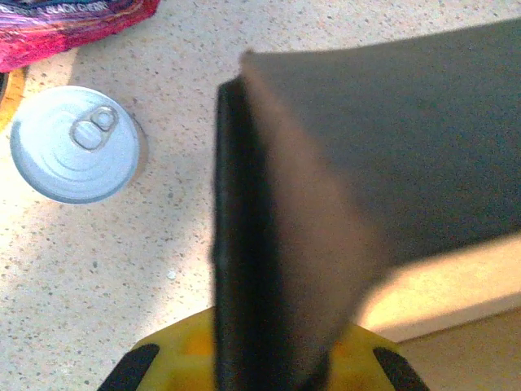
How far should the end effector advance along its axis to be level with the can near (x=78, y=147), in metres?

0.123 m.

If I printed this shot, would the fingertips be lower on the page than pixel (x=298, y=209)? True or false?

True.

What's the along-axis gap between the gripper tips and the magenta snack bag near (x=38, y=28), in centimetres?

16.4 cm.

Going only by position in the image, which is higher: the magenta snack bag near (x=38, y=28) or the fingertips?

The magenta snack bag near (x=38, y=28).

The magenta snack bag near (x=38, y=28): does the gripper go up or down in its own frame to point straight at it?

Up.

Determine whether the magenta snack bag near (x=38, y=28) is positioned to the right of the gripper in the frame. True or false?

False.

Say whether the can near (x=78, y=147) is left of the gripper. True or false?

True.

